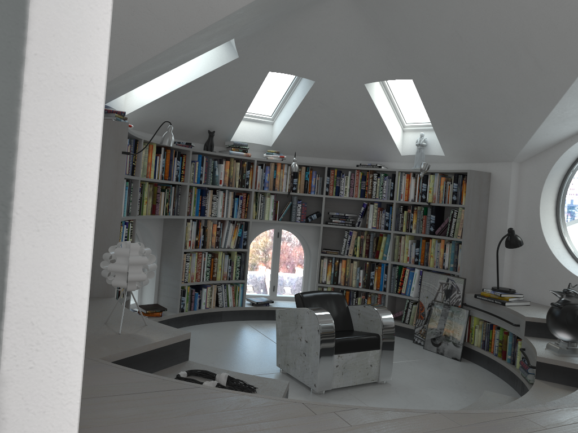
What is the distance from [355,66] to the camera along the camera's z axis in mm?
5406

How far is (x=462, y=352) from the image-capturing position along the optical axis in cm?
528

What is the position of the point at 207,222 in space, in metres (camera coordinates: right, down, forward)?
(-0.98, 0.26, 5.98)

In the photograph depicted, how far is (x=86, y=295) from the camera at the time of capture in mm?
1102

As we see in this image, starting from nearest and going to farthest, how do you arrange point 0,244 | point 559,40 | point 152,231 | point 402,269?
point 0,244 < point 559,40 < point 152,231 < point 402,269

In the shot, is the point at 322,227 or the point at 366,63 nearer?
the point at 366,63

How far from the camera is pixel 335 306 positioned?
473cm

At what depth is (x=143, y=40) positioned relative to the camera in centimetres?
304

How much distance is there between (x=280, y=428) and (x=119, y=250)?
60.8 inches

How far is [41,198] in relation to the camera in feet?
3.46

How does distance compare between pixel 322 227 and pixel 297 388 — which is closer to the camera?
pixel 297 388

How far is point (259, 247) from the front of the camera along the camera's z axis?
32.8m

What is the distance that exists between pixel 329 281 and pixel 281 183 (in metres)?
1.41

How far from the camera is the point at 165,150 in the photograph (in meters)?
5.41

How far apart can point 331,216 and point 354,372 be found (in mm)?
2839

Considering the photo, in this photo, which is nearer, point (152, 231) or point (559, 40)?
point (559, 40)

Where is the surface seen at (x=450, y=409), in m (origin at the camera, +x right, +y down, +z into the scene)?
(1.28, 1.65, 3.96)

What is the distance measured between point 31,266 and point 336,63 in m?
4.78

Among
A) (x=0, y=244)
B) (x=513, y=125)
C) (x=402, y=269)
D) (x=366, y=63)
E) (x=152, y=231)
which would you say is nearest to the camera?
(x=0, y=244)

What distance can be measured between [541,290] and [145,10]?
4605 mm

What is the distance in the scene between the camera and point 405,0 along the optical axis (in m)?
4.34

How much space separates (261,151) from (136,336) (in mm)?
4074

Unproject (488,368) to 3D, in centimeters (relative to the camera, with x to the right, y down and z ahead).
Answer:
(201, 169, 505)
